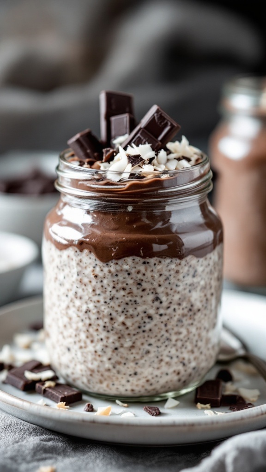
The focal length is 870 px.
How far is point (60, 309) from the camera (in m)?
0.349
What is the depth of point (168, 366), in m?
0.342
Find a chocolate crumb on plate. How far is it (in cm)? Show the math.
Location: (59, 392)
Edge pixels: (35, 388), (81, 397)
Span in pixels = sqrt((81 - 35)**2 + (397 - 388)**2) = 47 px
Actual span ~ 1.9 cm
Depth = focal length * actual span / span in pixels = 870 * 1.9 / 47 = 35.2 cm
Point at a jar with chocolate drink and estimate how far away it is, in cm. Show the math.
Location: (132, 262)
Edge pixels: (128, 97), (132, 398)
Span in pixels = sqrt((132 - 128)**2 + (398 - 97)**2) = 301 px
Actual span ~ 11.7 cm
Depth = focal length * actual span / span in pixels = 870 * 11.7 / 301 = 33.8 cm
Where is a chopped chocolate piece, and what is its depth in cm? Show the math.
Location: (153, 130)
Edge pixels: (121, 146), (172, 120)
Span in pixels = sqrt((172 - 121)**2 + (146 - 120)**2) = 57 px
Actual span ~ 2.3 cm
Depth = focal length * actual span / span in pixels = 870 * 2.3 / 57 = 35.1 cm
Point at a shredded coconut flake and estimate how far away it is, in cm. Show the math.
Location: (39, 375)
Edge pixels: (24, 375), (55, 374)
Span in pixels = sqrt((55 - 24)**2 + (375 - 374)**2) = 31 px
Actual span ~ 1.3 cm
Depth = focal length * actual span / span in pixels = 870 * 1.3 / 31 = 36.5 cm
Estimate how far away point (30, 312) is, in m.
0.425
